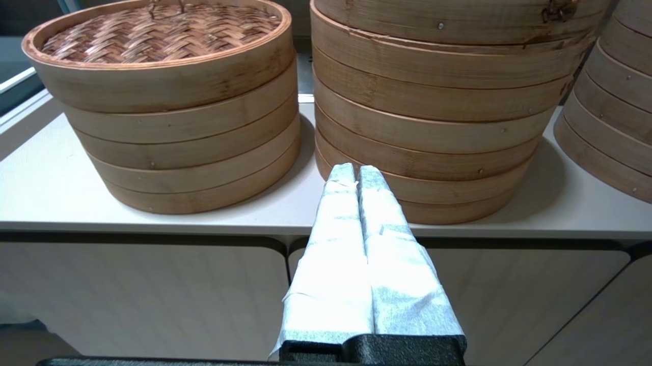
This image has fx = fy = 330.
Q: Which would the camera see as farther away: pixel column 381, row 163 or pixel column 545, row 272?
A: pixel column 545, row 272
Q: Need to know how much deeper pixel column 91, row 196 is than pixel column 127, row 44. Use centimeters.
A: 7.5 centimetres
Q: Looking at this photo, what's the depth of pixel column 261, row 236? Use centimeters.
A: 40.2 centimetres
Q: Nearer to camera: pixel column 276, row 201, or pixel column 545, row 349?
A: pixel column 276, row 201
